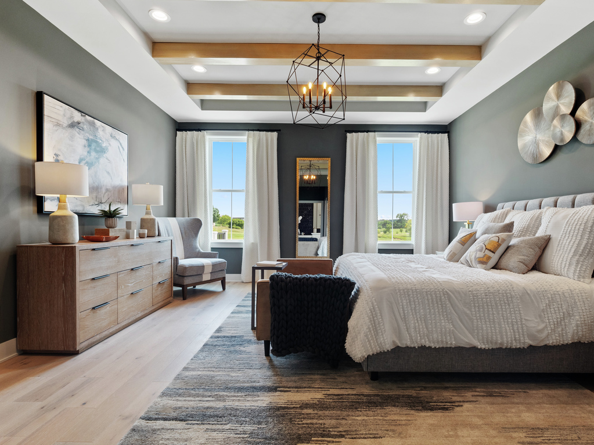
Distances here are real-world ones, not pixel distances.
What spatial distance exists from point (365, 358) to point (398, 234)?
156 inches

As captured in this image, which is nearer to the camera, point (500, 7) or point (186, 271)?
point (500, 7)

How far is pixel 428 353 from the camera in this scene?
1.91 meters

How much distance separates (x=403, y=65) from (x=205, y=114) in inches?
119

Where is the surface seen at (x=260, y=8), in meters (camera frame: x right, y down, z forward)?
(-0.31, -1.85, 2.82)

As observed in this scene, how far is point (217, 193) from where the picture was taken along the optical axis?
18.9 feet

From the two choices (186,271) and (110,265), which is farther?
(186,271)

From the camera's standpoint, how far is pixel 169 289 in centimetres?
403

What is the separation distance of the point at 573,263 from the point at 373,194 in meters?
3.40

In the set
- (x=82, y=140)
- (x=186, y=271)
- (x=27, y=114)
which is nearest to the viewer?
(x=27, y=114)

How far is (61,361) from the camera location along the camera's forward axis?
235 cm

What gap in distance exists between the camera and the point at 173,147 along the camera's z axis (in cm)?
537

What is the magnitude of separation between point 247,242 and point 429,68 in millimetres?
3558

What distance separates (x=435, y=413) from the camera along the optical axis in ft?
5.38

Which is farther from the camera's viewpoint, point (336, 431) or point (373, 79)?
point (373, 79)

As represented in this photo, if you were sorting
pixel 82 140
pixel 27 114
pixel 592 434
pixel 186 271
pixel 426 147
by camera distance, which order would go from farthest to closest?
1. pixel 426 147
2. pixel 186 271
3. pixel 82 140
4. pixel 27 114
5. pixel 592 434

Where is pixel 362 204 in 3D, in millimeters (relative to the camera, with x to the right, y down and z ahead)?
(1068, -296, 5252)

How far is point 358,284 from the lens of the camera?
2.18 m

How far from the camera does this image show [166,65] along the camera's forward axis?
3757 mm

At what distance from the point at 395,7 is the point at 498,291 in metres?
2.45

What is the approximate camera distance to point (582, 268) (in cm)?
197

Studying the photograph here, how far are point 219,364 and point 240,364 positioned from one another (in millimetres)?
138

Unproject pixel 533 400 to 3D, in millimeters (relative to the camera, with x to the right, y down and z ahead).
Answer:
(1321, 989, 1748)
